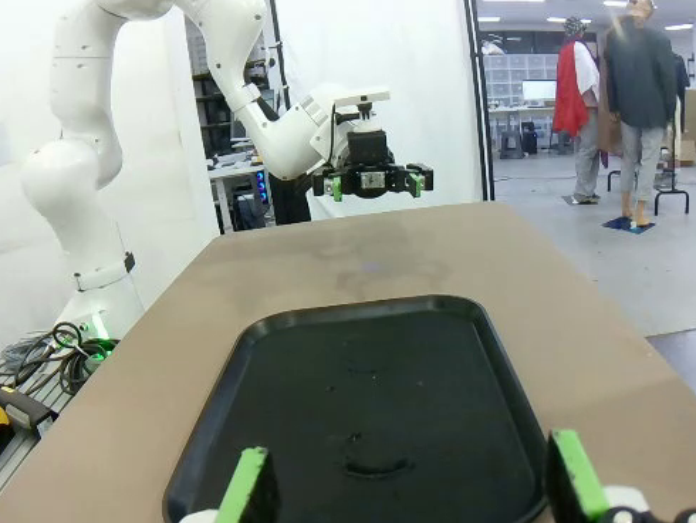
(1) I want to know how far pixel (84, 292) is from the camera.
Solution: Around 81.2 cm
(2) How far away from the viewer does pixel (308, 432) sit?
Solution: Around 38.5 cm
(3) i need the depth for pixel (40, 256)
Solution: Around 194.9 cm
